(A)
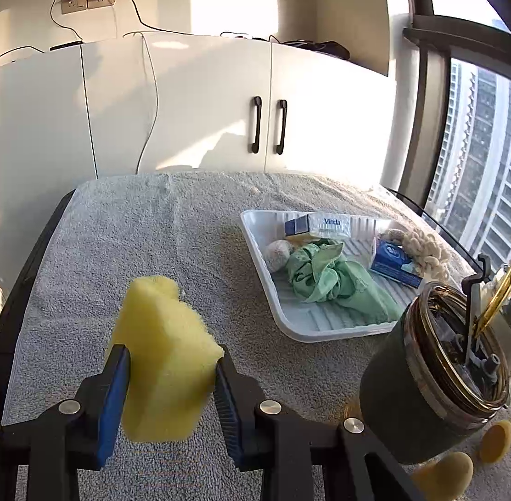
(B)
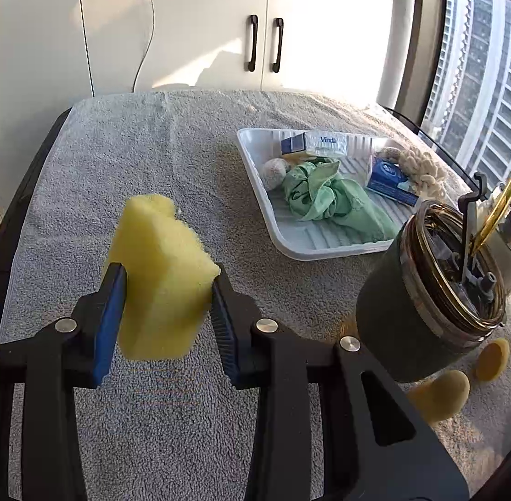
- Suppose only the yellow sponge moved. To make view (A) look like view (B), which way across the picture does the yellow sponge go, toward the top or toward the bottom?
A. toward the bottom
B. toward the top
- B
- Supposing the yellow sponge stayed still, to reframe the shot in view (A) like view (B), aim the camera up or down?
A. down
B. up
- A
